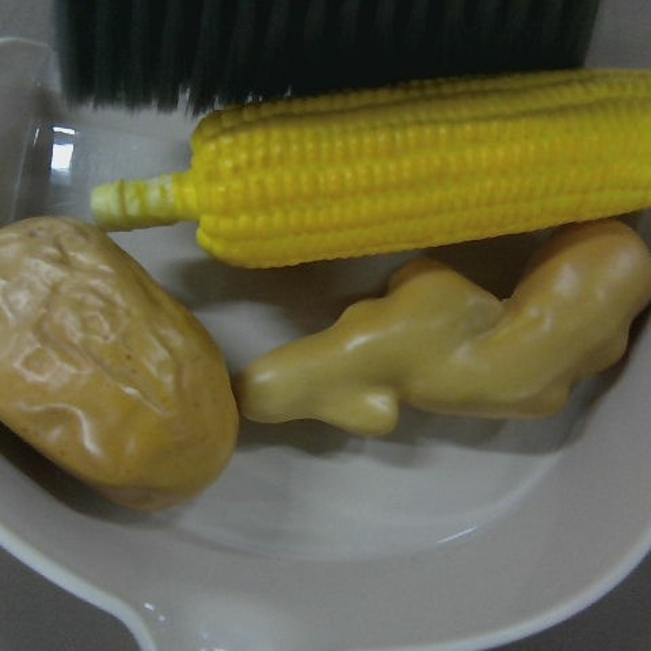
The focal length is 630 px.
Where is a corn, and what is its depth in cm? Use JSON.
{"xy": [437, 162], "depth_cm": 17.0}
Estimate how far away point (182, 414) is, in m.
0.159
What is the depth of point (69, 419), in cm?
15.7
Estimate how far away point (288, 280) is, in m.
0.215
